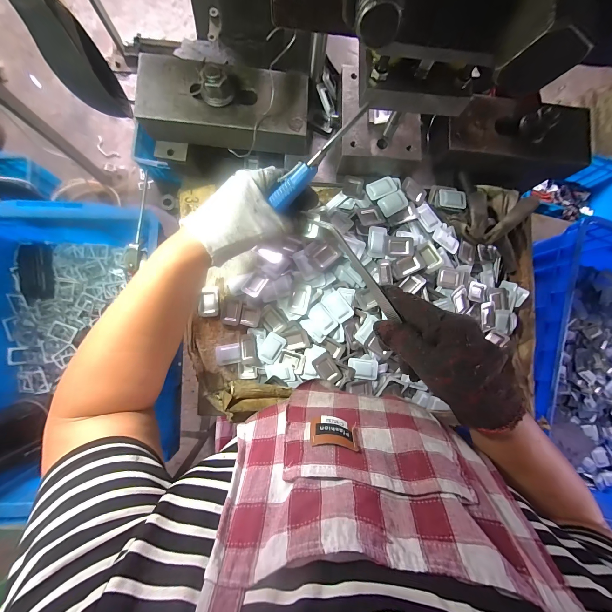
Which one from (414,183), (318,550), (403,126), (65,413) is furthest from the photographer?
(414,183)

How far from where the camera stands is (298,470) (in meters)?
0.209

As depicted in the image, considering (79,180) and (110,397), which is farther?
(79,180)

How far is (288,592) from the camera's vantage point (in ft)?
0.504

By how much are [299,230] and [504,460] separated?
32.7cm

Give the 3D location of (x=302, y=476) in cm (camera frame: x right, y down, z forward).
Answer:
(-0.3, 13.5, 20.5)

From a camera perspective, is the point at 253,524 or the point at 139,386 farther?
the point at 139,386

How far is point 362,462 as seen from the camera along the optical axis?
0.711 ft

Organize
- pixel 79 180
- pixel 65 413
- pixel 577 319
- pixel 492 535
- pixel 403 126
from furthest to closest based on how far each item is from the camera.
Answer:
pixel 79 180, pixel 577 319, pixel 403 126, pixel 65 413, pixel 492 535

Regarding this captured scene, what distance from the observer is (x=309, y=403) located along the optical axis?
28.4cm

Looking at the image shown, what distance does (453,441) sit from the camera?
0.257m

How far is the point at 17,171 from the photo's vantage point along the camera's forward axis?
45.14 inches

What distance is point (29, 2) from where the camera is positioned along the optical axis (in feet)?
1.060

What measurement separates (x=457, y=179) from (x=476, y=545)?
41.0 centimetres

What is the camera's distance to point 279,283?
0.352m

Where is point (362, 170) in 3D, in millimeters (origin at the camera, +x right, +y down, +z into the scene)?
(78, -186, 356)

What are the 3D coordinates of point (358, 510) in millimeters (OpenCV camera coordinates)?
(37, 144, 182)

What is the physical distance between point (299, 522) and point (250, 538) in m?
0.035

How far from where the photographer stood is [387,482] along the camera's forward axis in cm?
20.4

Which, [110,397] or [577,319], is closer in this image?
[110,397]

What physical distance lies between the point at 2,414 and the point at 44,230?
13.85 inches

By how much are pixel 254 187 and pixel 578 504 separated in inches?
18.10

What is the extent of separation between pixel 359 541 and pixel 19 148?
2.067 metres
